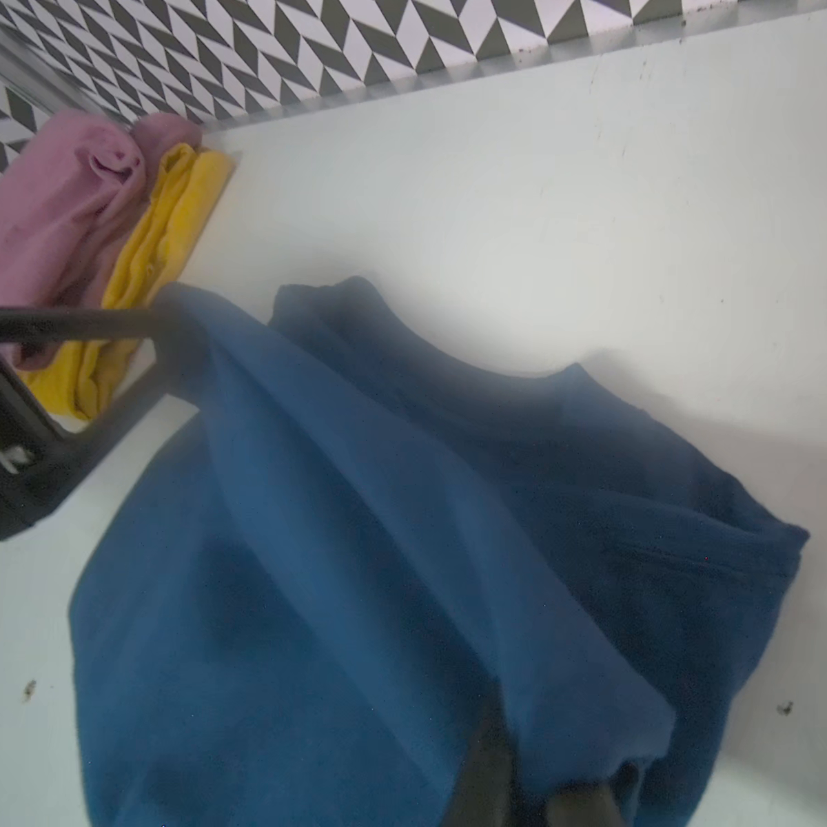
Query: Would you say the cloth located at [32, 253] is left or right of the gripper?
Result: Left.
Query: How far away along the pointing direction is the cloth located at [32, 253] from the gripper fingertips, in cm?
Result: 26.2 cm ahead.
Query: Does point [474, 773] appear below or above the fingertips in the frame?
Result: Point [474, 773] appears below the fingertips in the frame.
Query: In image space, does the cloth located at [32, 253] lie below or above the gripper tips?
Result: In the image, the cloth located at [32, 253] is above the gripper tips.
